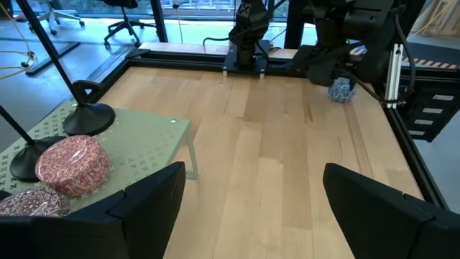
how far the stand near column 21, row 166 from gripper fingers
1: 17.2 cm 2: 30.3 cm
2
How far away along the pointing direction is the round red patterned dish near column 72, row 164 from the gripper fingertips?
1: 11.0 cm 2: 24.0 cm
1
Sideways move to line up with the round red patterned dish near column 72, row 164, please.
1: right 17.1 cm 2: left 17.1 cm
2
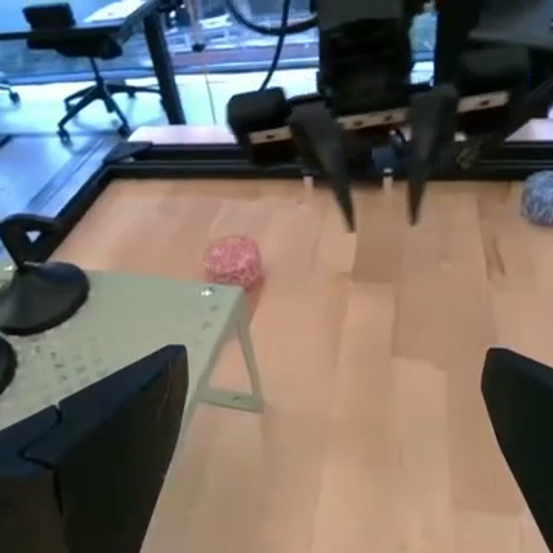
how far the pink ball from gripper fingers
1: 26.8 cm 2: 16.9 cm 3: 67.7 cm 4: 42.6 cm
4
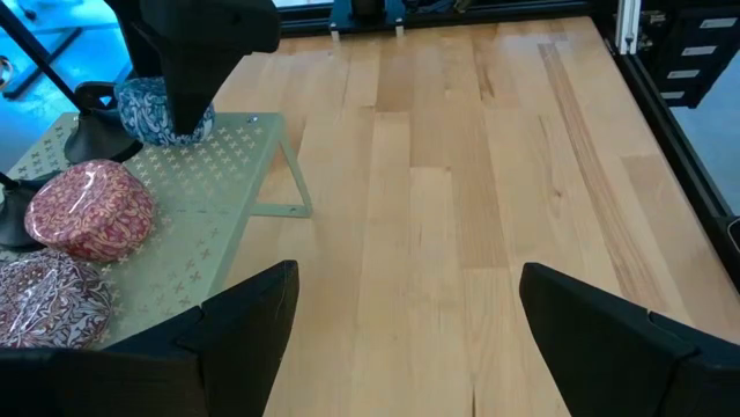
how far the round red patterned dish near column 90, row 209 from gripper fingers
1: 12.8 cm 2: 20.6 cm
2
